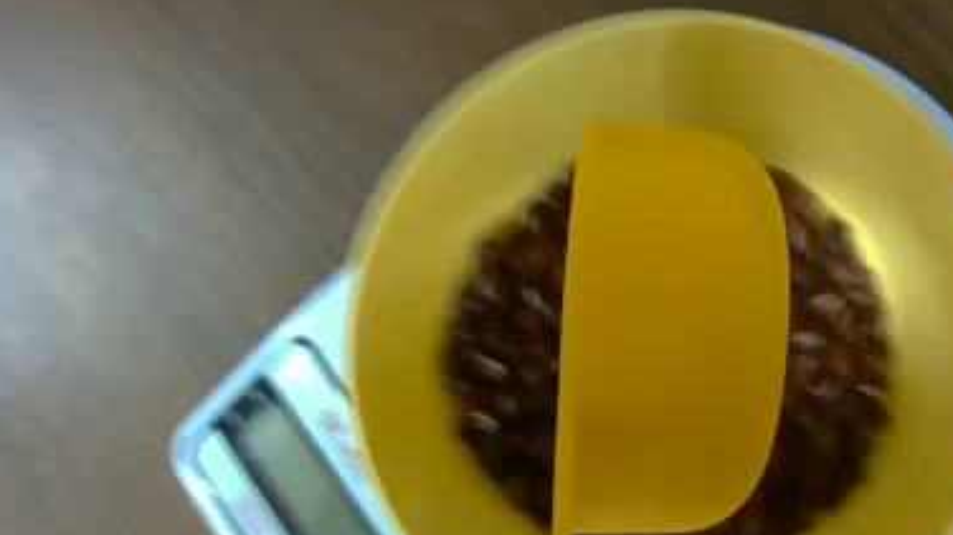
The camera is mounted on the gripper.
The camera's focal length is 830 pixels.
Question: How long is the scoop, in millimetres? A rough figure will do.
Answer: 55mm.

Question: So how far away from us is the scoop in this picture, in millimetres? A rough figure will do.
Answer: 102mm.

Question: What gripper opening do I need for the scoop, in millimetres? A rough figure will do.
Answer: 29mm.

Question: What is the distance between the camera and the small pale yellow bowl, in millimetres? A rough figure will do.
Answer: 157mm.

